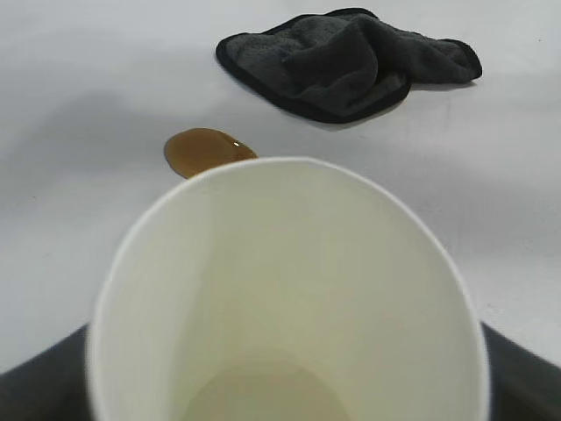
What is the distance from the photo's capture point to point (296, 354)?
141 millimetres

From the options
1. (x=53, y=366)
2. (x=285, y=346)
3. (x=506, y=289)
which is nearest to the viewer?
(x=53, y=366)

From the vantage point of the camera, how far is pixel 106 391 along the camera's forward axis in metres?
0.080

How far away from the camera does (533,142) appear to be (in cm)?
27.2

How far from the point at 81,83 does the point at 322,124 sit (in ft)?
0.484

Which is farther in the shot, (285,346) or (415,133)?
(415,133)

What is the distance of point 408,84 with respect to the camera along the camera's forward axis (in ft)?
0.949

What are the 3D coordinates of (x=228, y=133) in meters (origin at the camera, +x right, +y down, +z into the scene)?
(-0.032, -0.036, 0.249)

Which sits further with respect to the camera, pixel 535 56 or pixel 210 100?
pixel 535 56

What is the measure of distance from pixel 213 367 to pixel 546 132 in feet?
0.822

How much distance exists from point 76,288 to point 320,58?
0.184 meters

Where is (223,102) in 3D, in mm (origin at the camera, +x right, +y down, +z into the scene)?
(-38, -58, 275)

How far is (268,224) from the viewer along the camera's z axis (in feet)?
0.380

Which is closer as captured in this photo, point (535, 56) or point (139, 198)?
point (139, 198)

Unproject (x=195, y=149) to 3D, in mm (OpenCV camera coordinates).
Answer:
(-47, -25, 234)

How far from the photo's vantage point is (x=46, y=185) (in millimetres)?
205

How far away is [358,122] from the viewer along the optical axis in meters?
0.271

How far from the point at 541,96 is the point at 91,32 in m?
0.323

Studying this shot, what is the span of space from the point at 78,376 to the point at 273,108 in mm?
219

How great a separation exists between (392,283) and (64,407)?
6.7 centimetres

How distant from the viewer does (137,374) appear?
0.096 meters

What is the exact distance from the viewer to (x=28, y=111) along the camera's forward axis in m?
0.249

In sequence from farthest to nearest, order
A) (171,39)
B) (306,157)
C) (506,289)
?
(171,39), (306,157), (506,289)
